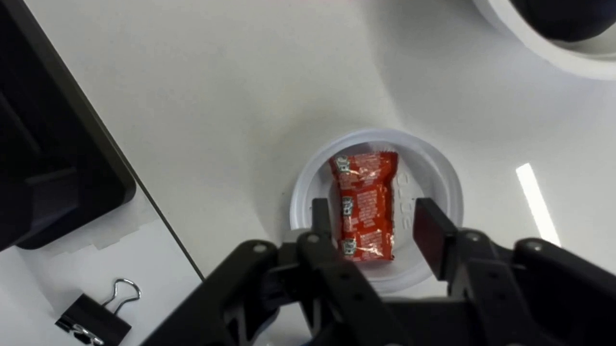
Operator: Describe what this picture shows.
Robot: A black robotic gripper reaches toward a shiny red packet in a round white dish on a pale surface, with a binder clip and other dark objects around it.
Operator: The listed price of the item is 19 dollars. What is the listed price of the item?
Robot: 19 dollars
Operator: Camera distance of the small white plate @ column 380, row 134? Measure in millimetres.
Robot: ~186 mm
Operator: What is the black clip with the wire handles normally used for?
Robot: It is normally used to hold sheets of paper together.
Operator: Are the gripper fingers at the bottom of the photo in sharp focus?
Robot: No, the gripper fingers look dark and blurry.
